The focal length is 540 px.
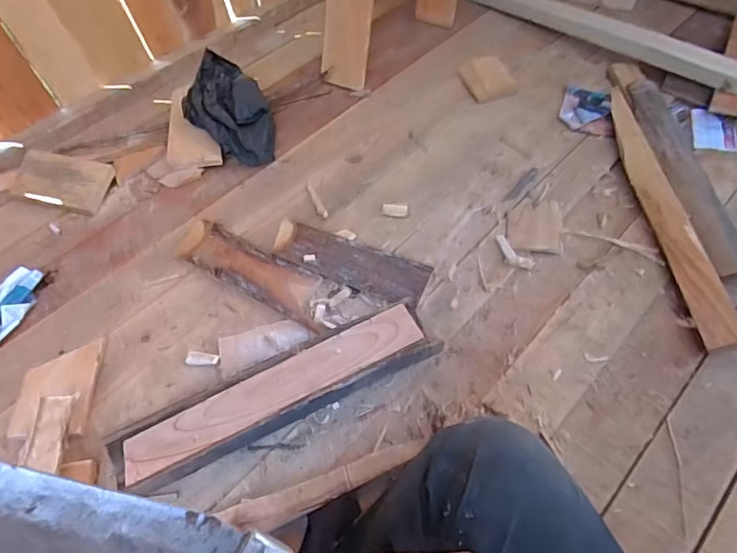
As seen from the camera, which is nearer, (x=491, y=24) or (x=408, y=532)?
(x=408, y=532)

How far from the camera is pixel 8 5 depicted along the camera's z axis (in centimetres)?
92.7

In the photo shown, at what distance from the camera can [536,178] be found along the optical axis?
0.924m

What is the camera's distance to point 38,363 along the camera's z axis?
0.762 meters

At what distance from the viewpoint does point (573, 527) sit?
0.430 meters

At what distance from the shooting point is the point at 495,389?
0.707m

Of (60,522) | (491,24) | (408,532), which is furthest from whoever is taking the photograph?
(491,24)

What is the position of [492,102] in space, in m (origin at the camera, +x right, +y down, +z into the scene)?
(0.244, -0.343, 1.058)

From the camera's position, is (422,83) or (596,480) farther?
(422,83)

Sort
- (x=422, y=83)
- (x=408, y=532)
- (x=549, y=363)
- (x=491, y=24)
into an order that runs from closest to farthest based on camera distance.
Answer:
(x=408, y=532), (x=549, y=363), (x=422, y=83), (x=491, y=24)

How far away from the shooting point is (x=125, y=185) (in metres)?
0.981

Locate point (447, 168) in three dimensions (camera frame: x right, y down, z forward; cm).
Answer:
(14.3, -19.5, 96.7)

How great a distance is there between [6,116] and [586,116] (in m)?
1.080

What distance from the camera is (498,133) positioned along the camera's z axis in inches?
39.66

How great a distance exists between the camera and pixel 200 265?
835 millimetres

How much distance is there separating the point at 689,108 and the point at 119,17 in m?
1.137

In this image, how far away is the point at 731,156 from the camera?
0.946 meters

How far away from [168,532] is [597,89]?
3.779 ft

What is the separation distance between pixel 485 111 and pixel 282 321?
0.588 m

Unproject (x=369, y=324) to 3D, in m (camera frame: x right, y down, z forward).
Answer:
(0.001, 0.064, 0.707)

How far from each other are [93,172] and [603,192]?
0.878 meters

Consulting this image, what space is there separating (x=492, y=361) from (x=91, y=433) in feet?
1.762

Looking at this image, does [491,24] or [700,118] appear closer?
[700,118]
